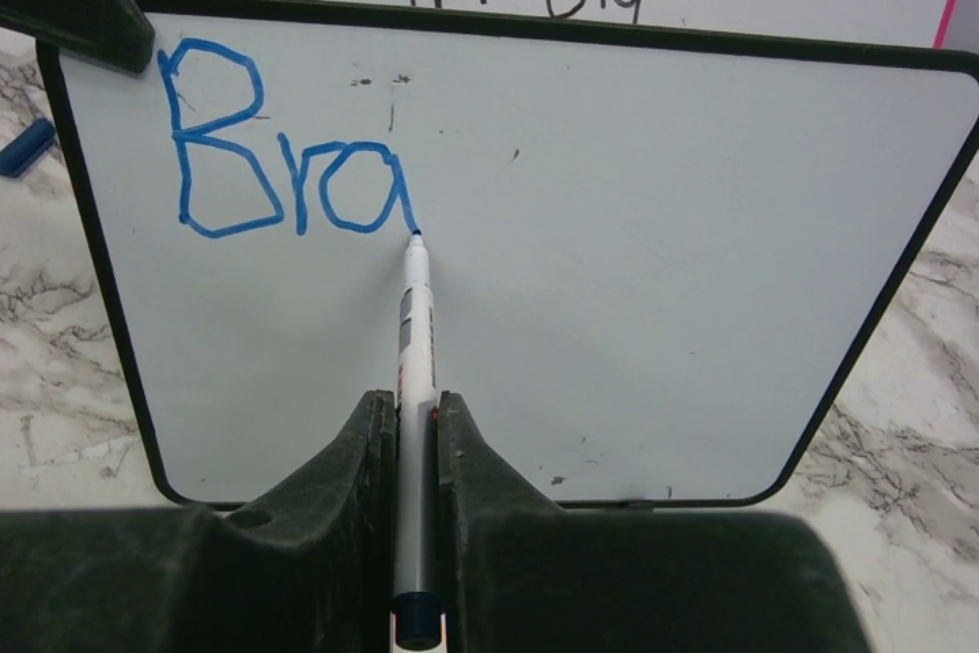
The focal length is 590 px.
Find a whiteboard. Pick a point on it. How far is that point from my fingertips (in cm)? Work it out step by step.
Where the fingertips would meet: pixel (420, 405), depth ≈ 14.9 cm
Whiteboard: pixel (672, 189), depth ≈ 19.6 cm
Ahead = object depth - fingertip depth = 19.6 - 14.9 = 4.7 cm
Right of the fingertips ≈ 8.2 cm
Down from the fingertips ≈ -6.6 cm
Distance = √(ahead² + right² + down²) = √(4.7² + 8.2² + (-6.6)²) = 11.5 cm
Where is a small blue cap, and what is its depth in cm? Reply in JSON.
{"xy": [11, 162], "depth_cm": 33.3}
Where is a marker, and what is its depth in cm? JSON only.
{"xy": [415, 510], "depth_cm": 11.0}
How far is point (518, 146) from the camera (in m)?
0.186
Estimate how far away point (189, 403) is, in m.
0.240
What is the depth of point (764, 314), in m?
0.226
